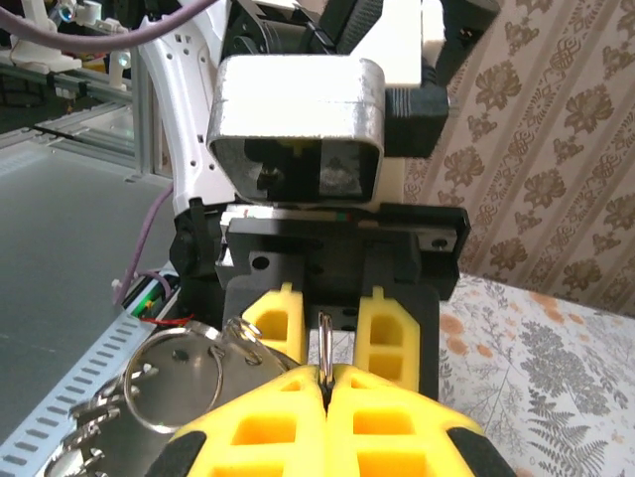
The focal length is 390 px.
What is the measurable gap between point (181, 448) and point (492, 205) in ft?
2.324

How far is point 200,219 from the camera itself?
37.5 centimetres

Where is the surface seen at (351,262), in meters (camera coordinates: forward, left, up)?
(0.144, -0.012, -0.009)

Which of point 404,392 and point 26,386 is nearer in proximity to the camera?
point 404,392

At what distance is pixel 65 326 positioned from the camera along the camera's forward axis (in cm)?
41.3

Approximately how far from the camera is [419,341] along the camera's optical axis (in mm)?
127

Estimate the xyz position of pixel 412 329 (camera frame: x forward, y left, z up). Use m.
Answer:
(0.127, -0.030, -0.030)

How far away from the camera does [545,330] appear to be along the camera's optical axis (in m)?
0.577

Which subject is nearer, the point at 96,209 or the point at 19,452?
the point at 19,452

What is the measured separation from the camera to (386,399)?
0.073 metres

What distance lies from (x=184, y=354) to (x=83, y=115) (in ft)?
3.262

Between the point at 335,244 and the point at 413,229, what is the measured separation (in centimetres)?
3.2

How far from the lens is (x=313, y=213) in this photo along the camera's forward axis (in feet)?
0.488

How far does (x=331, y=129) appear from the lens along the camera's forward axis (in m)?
0.084

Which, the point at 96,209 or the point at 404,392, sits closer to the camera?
the point at 404,392

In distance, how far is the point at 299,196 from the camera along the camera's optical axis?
112 mm

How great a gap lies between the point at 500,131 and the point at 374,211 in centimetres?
56.5
